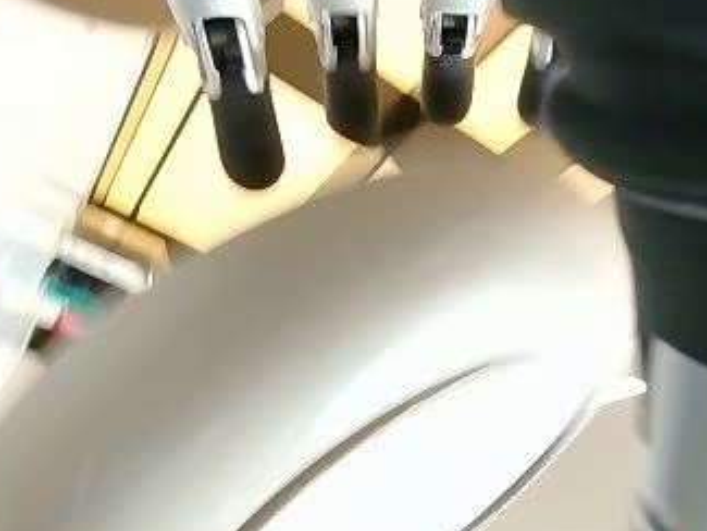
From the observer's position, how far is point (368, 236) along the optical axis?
13.2 cm

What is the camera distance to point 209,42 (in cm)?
13.7

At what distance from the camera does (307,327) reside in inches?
5.06

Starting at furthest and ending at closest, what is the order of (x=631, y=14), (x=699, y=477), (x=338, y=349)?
(x=338, y=349)
(x=699, y=477)
(x=631, y=14)

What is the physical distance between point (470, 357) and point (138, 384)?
0.067m

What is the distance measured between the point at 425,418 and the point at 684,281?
0.314 feet

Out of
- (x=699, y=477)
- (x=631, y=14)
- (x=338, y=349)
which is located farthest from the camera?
(x=338, y=349)

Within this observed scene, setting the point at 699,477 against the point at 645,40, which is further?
the point at 699,477

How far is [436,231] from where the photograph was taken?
5.23 inches

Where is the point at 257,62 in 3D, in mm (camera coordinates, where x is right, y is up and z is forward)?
(-20, 43, 144)

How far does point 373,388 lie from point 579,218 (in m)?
0.057

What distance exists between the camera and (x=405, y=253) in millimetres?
131

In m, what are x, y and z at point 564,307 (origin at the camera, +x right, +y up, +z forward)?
(0.047, -0.009, 0.148)

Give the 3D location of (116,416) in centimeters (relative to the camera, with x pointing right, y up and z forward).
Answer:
(-4.4, -2.8, 13.2)

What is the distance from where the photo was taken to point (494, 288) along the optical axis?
13.6 centimetres

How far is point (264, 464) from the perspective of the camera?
0.442 feet

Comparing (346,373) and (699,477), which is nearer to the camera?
(699,477)

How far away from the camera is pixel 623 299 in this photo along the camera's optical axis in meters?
0.158

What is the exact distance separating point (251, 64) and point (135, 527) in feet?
0.313

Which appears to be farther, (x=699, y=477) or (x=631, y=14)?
(x=699, y=477)

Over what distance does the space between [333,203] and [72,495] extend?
7.4cm

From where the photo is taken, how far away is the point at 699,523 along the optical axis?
0.275 feet

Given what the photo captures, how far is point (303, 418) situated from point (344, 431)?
1.2 cm
